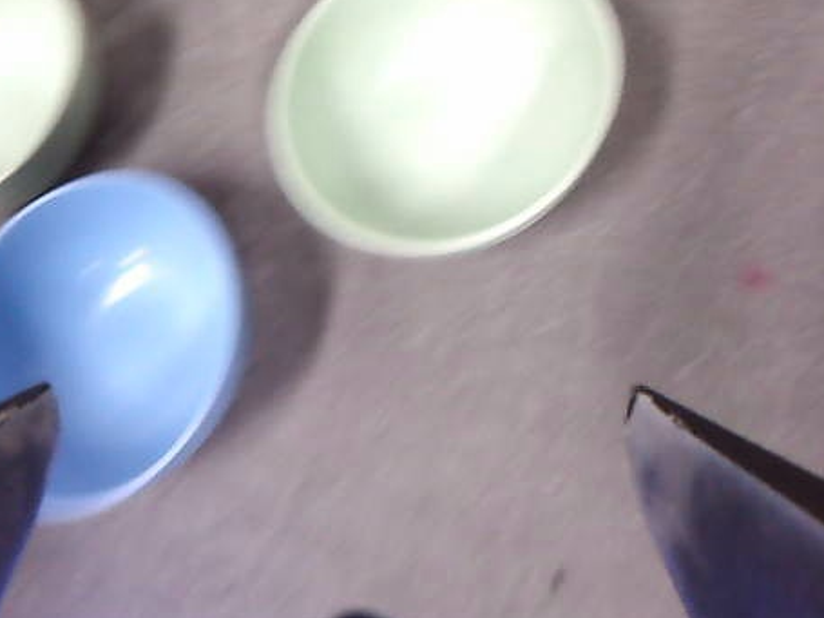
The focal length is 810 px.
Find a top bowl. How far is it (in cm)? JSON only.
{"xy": [446, 87], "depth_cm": 37.3}
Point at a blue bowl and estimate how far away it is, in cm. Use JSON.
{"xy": [104, 296], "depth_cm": 39.5}
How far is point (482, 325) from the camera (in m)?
0.343
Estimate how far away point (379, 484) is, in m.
0.336
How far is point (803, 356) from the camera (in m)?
0.303
